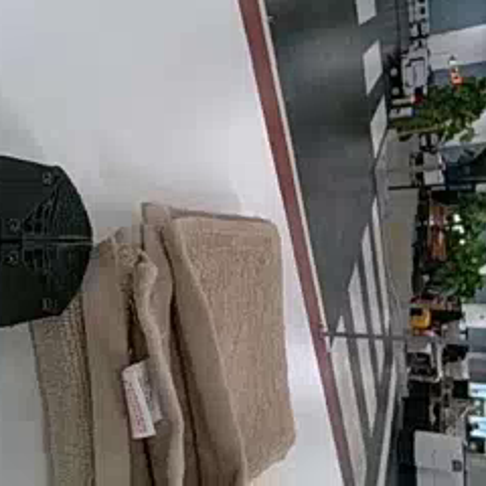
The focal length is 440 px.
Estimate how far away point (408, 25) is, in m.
7.282
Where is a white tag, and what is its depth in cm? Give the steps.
Pixel: (142, 399)
Edge pixels: (136, 362), (148, 436)
Size in pixels = sqrt((148 - 136)**2 + (436 - 362)**2) = 75 px
Physical size ~ 3.6 cm
Distance from the camera = focal length * physical size / size in pixels = 440 * 3.6 / 75 = 21.1 cm
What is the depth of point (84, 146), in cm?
23.4
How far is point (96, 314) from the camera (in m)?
0.214
